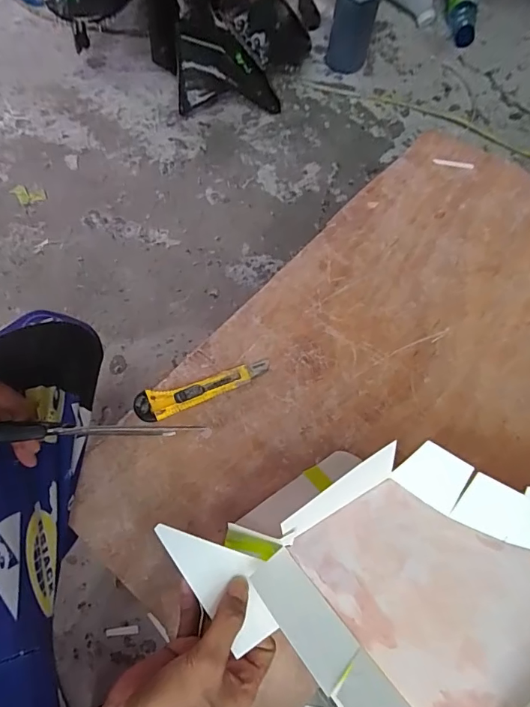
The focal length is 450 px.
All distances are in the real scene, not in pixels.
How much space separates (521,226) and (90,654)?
2.889 feet

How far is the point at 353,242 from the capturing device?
66.5 cm

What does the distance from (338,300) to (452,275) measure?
16.2cm

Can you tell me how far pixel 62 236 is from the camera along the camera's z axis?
0.926m

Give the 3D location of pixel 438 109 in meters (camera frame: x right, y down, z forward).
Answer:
(0.391, -0.543, 1.176)

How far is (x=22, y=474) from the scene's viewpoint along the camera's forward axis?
15.81 inches

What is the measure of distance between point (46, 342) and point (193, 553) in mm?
297

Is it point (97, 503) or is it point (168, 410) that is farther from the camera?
point (168, 410)

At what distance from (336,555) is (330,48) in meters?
1.220

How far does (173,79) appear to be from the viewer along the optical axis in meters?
1.131

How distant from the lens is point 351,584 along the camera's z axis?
339 mm

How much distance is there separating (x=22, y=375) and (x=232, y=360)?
24.0 cm

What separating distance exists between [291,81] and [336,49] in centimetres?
13.7

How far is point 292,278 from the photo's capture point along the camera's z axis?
0.631 m

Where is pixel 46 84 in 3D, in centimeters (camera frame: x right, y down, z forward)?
(-50.6, -59.8, 110.6)

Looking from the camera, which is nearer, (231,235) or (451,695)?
(451,695)

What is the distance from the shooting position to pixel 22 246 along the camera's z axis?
0.902 metres

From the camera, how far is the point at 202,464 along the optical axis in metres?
0.505

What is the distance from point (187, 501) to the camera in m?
0.483

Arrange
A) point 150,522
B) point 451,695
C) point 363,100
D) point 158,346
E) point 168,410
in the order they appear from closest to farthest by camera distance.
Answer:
point 451,695 → point 150,522 → point 168,410 → point 158,346 → point 363,100

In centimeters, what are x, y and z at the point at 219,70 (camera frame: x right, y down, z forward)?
(-10.4, -58.2, 105.6)

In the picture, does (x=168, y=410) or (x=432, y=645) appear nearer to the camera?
(x=432, y=645)

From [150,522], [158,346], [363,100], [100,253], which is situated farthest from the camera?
[363,100]
